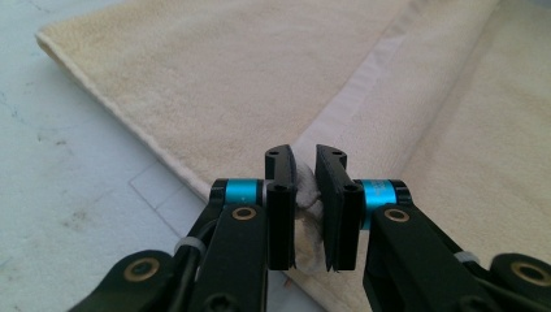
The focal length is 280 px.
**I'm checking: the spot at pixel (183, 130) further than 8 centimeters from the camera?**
Yep

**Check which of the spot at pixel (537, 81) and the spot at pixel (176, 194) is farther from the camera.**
spot at pixel (537, 81)

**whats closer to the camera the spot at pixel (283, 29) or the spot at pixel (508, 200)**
spot at pixel (508, 200)

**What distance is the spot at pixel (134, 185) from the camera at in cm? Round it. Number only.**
15

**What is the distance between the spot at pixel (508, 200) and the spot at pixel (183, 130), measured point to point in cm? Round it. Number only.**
19

